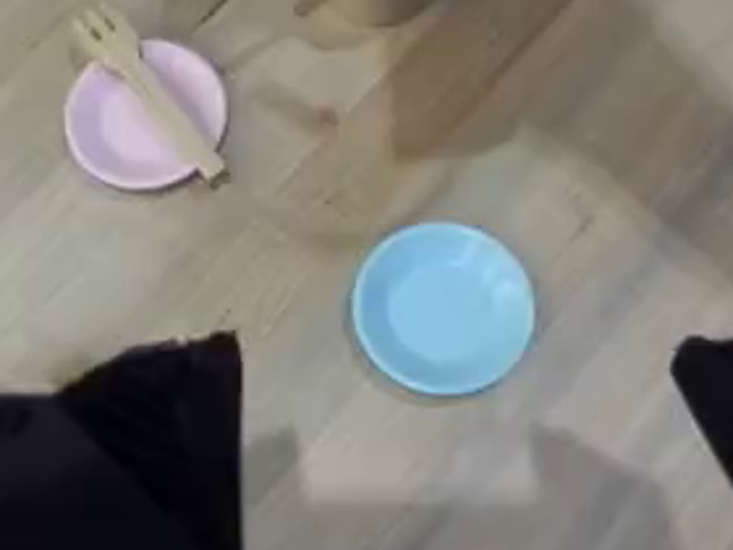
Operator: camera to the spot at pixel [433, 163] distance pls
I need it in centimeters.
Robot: 46.2 cm from the camera.
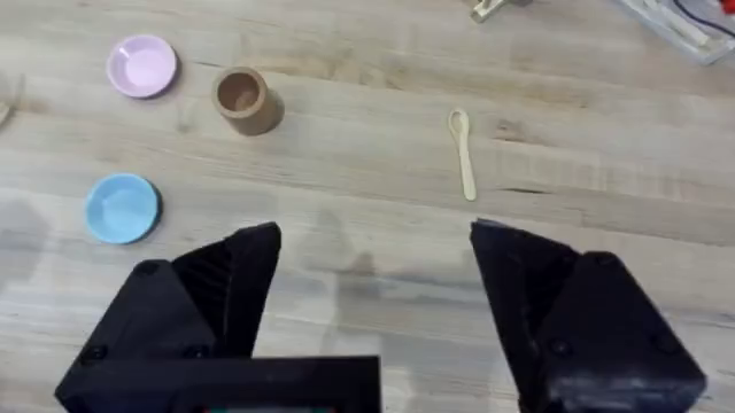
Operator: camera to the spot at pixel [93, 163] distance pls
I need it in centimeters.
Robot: 48.1 cm from the camera.
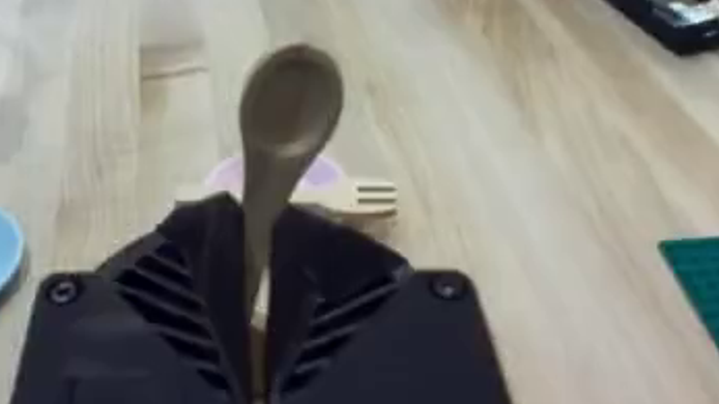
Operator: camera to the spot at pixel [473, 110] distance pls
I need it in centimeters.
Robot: 46.6 cm from the camera.
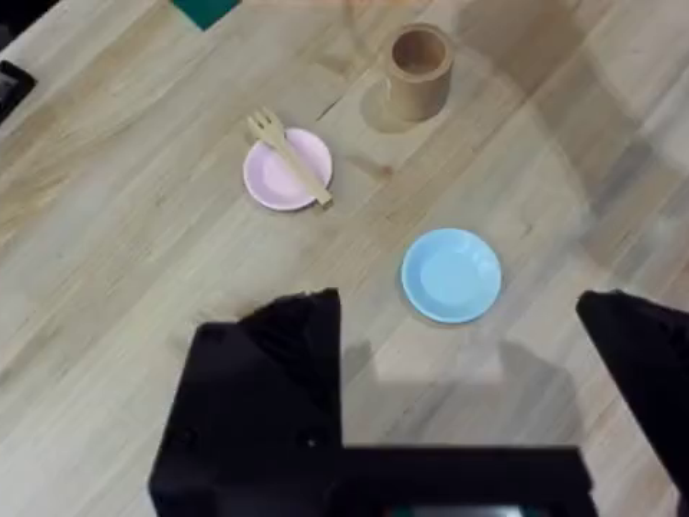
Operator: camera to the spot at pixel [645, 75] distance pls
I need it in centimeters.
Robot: 47.3 cm from the camera.
